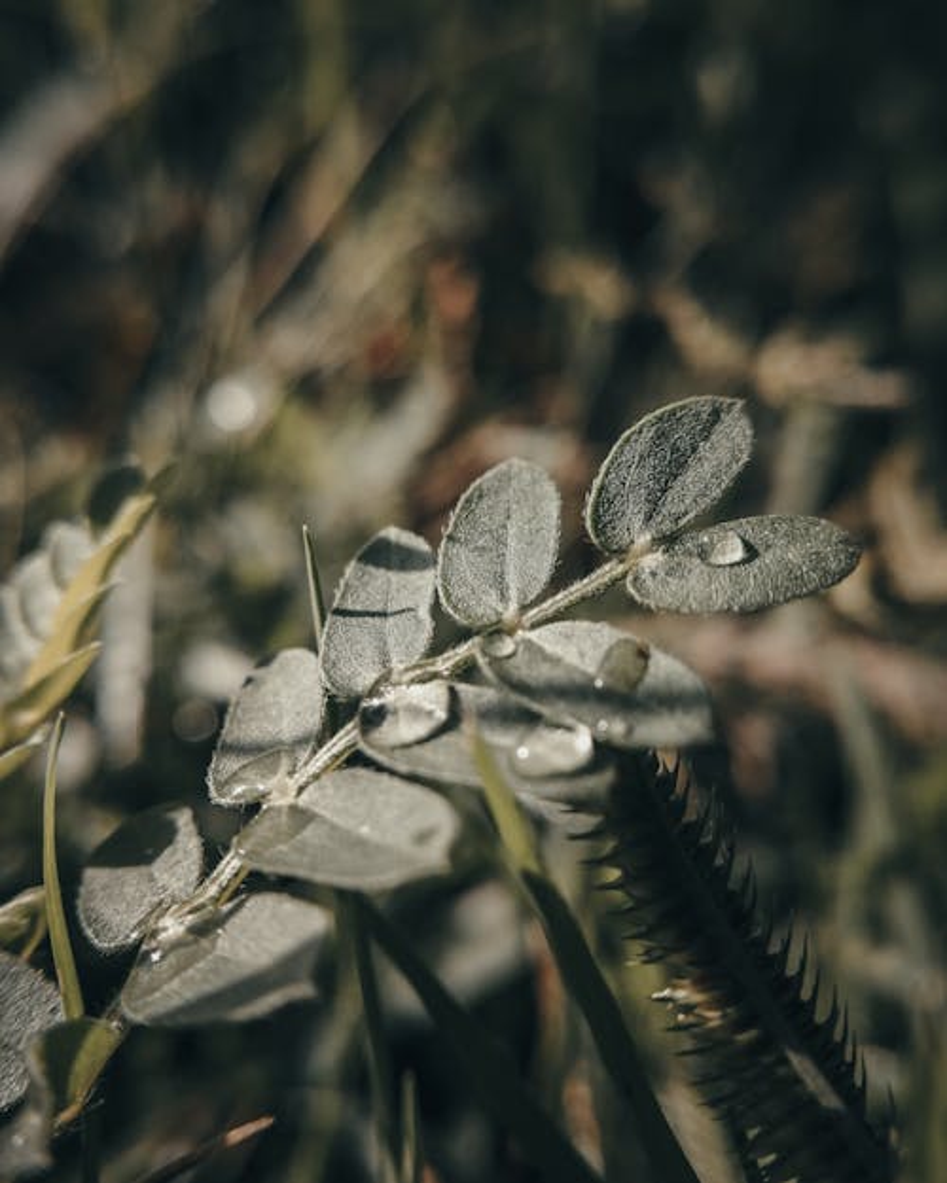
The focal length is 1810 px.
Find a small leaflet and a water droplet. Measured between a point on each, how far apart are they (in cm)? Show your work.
Small leaflet: pixel (506, 742), depth ~ 7.9 cm
Water droplet: pixel (406, 714), depth ~ 8.2 cm
Gap across the image ~ 0.5 cm
Depth gap = 8.2 - 7.9 = 0.3 cm
Distance = sqrt(gap across the image**2 + depth gap**2) = sqrt(0.5**2 + 0.3**2) = 0.6 cm
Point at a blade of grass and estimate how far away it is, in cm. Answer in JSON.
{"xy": [55, 892], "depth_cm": 8.3}
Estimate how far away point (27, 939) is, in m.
0.088
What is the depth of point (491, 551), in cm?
8.7
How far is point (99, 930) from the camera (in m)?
0.083
